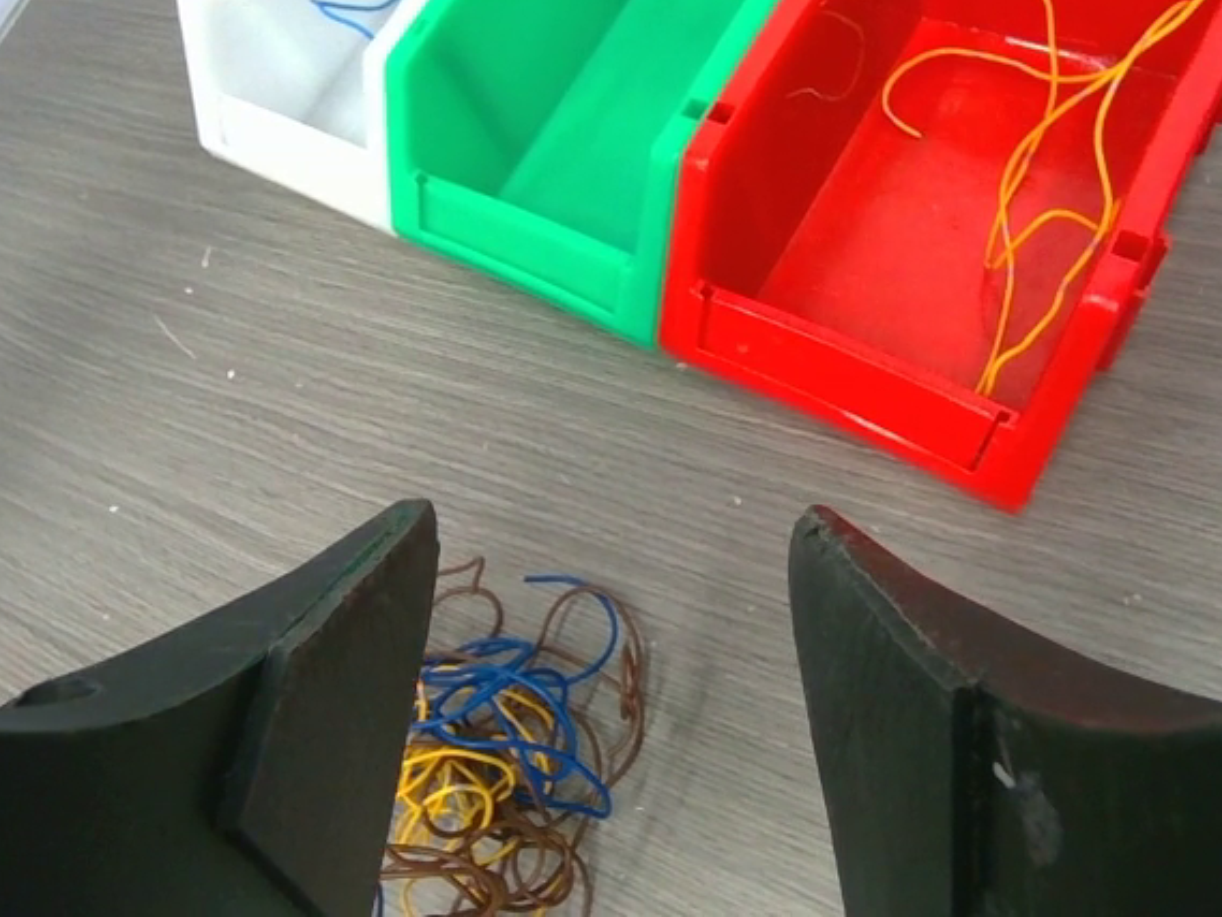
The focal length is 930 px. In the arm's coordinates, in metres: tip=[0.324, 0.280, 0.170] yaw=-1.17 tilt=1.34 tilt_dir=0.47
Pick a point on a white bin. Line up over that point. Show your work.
White bin: at (291, 20)
Where the gripper would land: (768, 682)
Offset right in the image ≈ -0.180 m
Offset up in the image ≈ 0.284 m
Image right, in the arm's axes = (cos(yaw), sin(yaw)) = (cos(-1.17), sin(-1.17)) = (0.390, -0.921)
Image up, in the arm's axes = (-sin(yaw), cos(yaw)) = (0.921, 0.390)
Move = offset right × image right + offset up × image up = -0.180 × (0.390, -0.921) + 0.284 × (0.921, 0.390) = (0.191, 0.277) m
New position = tip + move = (0.324, 0.280) + (0.191, 0.277) = (0.515, 0.557) m
Distance to move = √(0.191² + 0.277²) = 0.336 m
Lined up before the move (within 0.02 m)? 0.336 ≥ 0.02, so no
